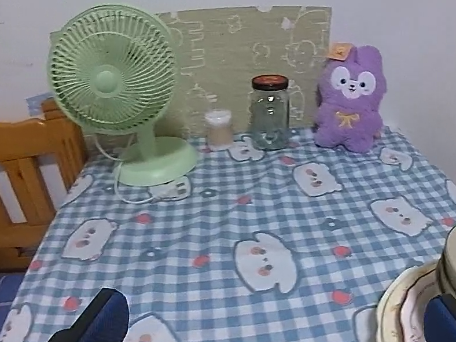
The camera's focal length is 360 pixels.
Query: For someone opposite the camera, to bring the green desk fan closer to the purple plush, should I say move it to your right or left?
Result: left
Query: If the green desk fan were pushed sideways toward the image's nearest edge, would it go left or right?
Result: left
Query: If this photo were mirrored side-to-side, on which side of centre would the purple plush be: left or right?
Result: left
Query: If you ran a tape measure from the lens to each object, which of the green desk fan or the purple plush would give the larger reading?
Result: the purple plush
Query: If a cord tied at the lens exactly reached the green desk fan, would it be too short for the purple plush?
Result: yes
